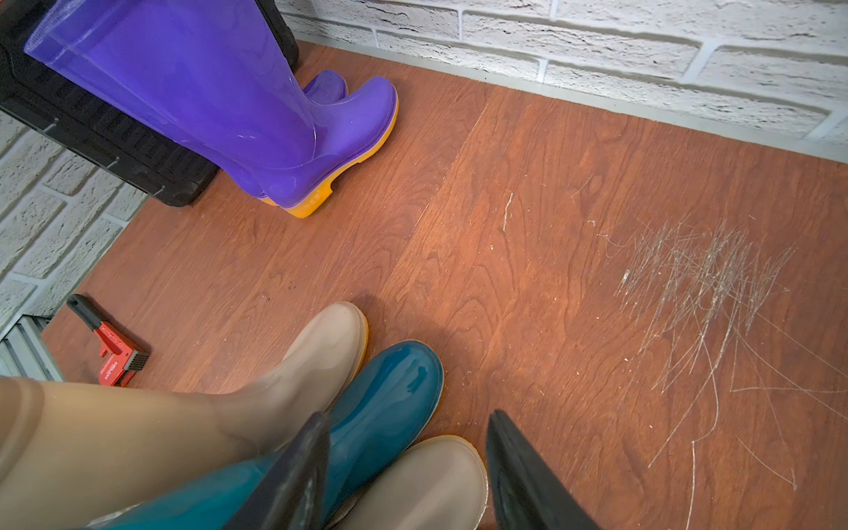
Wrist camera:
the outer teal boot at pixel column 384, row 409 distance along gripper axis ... 5.1 in.
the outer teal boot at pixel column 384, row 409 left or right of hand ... Left.
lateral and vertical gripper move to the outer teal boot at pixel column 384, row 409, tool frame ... Left by 1.0 in; down by 6.1 in.
